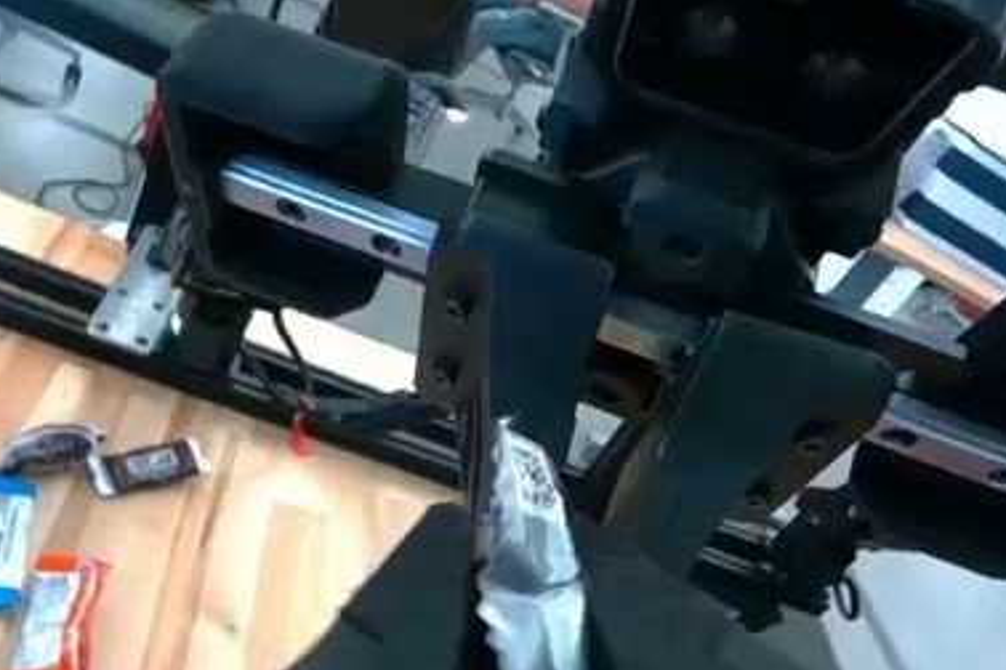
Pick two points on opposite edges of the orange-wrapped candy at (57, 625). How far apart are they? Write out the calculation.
Actual span: about 3.7 cm
Edges: (24, 617), (88, 633)
Apparent span = sqrt((88 - 24)^2 + (633 - 617)^2) = 66 px
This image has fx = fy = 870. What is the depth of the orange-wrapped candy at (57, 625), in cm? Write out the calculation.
Distance = focal length * actual span / apparent span = 870 * 3.7 / 66 = 48.8 cm
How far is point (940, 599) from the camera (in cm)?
289.1
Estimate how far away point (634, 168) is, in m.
0.144
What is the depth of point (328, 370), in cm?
74.4
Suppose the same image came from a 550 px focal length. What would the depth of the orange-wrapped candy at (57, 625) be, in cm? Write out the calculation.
Distance = focal length * actual span / apparent span = 550 * 3.7 / 66 = 30.8 cm
